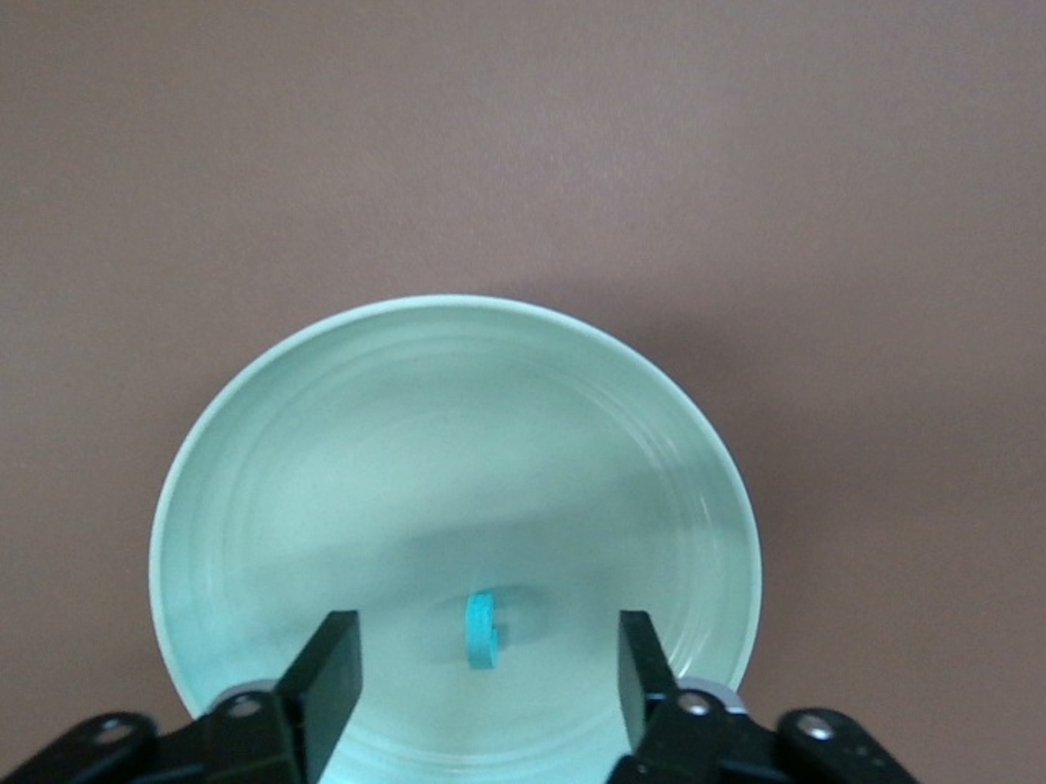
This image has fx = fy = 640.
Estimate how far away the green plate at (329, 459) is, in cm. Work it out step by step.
True size ≈ 19.2 cm
Edges: (151, 539), (757, 539)
Size in the image = 757 - 151 = 606 px
Depth = focal length * true size / size in the image = 640 * 19.2 / 606 = 20.3 cm
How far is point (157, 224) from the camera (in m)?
0.20
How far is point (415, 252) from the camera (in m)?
0.21
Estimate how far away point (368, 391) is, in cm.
20.9
